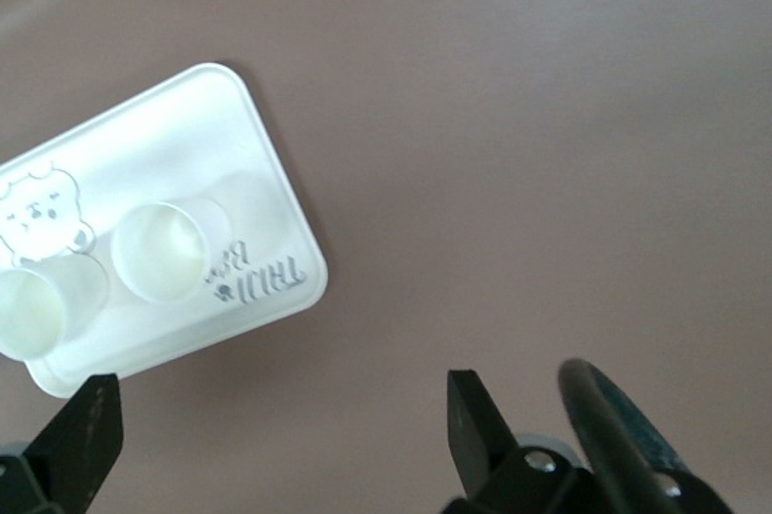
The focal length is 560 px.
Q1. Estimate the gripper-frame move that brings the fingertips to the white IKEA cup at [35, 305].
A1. left 0.215 m, down 0.074 m, forward 0.272 m

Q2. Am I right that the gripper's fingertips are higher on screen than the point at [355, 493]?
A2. yes

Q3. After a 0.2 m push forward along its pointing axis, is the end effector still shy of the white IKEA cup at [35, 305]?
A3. yes

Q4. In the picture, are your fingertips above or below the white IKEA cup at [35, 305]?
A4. below

